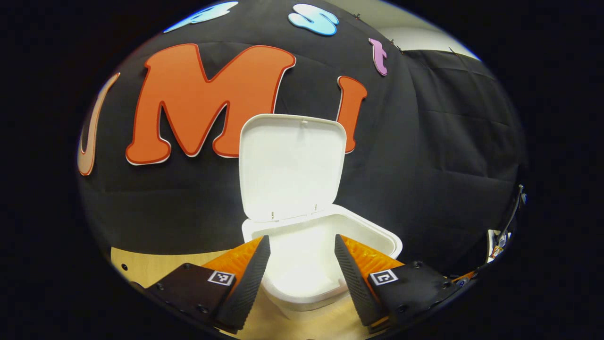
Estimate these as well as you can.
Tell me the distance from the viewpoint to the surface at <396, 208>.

25 inches.

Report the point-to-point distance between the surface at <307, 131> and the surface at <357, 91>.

15 inches.

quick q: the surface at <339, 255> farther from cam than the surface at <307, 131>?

Nope.

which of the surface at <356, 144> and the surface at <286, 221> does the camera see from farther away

The surface at <356, 144>.

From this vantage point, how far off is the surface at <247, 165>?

9 inches.

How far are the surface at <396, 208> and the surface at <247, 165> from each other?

29 inches.

